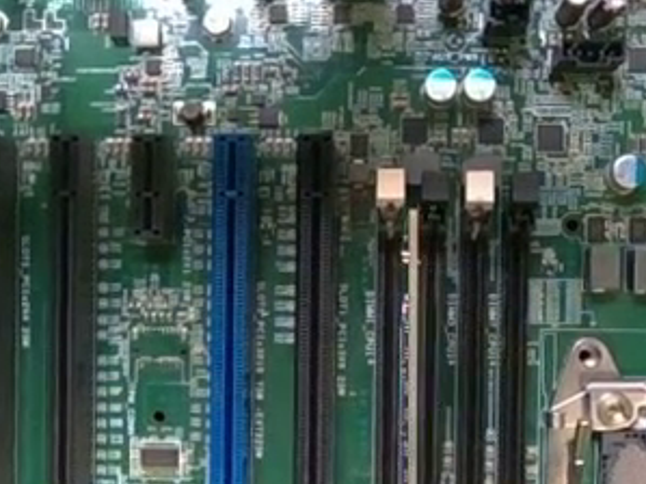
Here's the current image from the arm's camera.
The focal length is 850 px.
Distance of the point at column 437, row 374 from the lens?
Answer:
About 8.2 inches from the camera.
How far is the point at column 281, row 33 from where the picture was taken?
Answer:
Depth: 8.6 inches.
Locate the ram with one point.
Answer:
column 411, row 411
